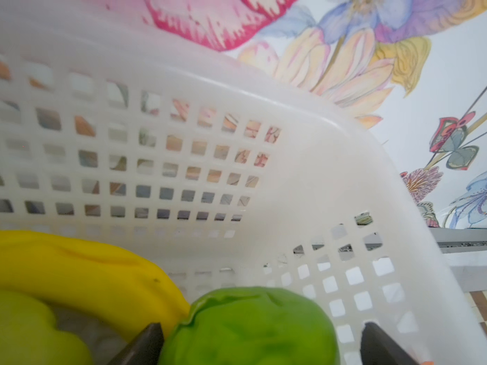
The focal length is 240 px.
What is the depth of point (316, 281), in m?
0.118
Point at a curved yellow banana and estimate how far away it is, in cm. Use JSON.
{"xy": [87, 276], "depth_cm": 8.9}
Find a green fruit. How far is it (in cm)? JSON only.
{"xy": [248, 360], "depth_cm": 7.0}
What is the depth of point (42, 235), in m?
0.094
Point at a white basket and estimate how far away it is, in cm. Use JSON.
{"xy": [327, 177], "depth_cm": 11.7}
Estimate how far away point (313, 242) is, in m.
0.124
